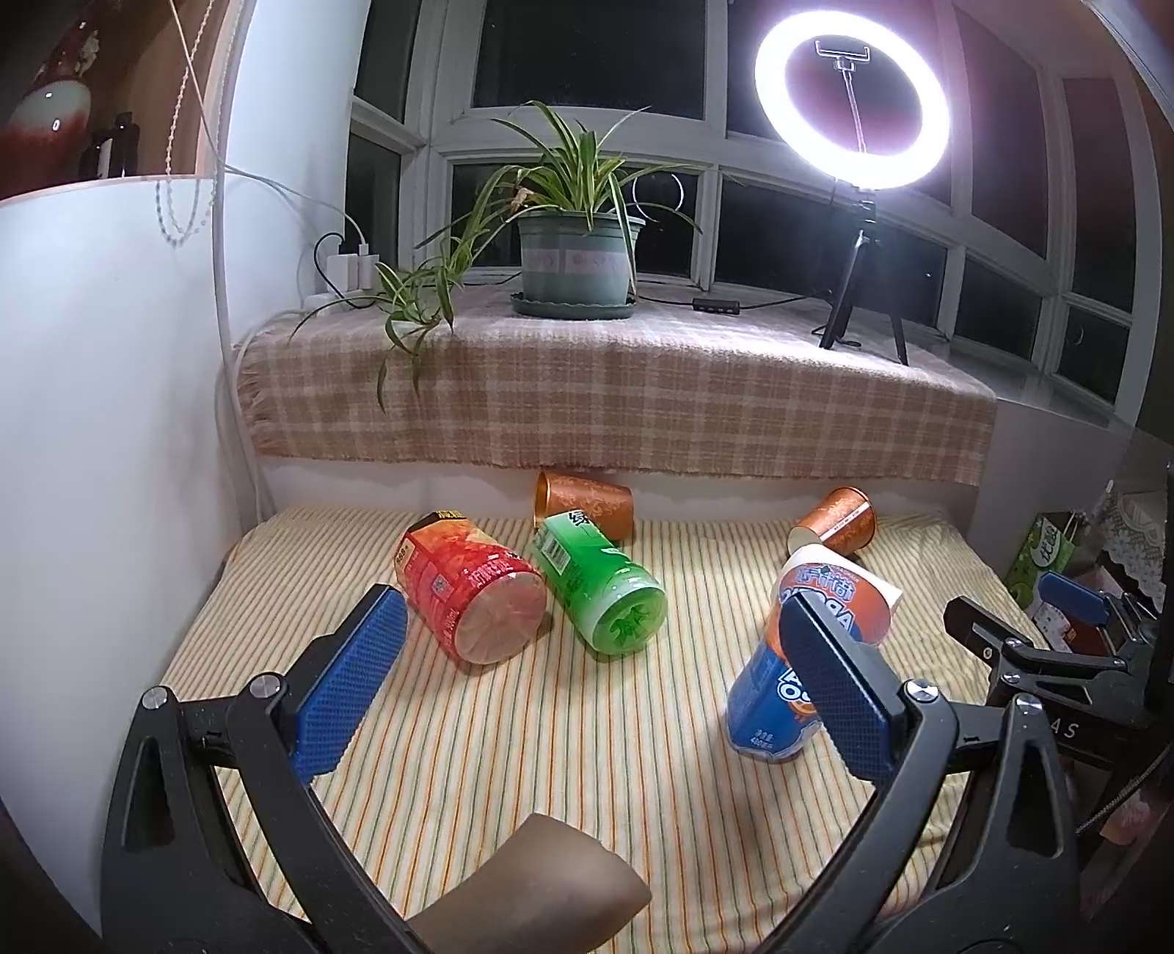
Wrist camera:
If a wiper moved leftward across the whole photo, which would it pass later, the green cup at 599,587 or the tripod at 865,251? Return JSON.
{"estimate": "the green cup"}
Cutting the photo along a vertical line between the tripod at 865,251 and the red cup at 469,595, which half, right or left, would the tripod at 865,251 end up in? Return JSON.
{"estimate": "right"}
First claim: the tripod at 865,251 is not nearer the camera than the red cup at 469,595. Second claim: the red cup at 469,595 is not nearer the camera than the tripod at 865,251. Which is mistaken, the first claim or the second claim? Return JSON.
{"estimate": "the second claim"}
